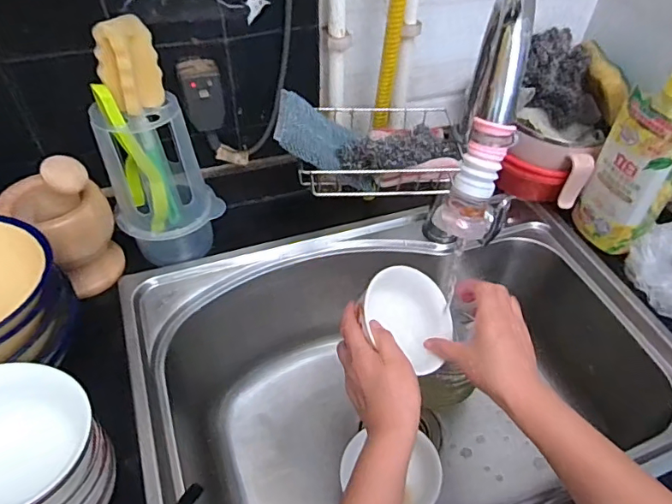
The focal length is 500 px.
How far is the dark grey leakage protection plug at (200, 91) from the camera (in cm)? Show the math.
Endpoints: (193, 57), (211, 133)
True size ≈ 8.5 cm
Size in pixels = √((211 - 193)² + (133 - 57)²) = 78 px
Distance from the camera = focal length · true size / size in pixels = 500 · 8.5 / 78 = 54.5 cm
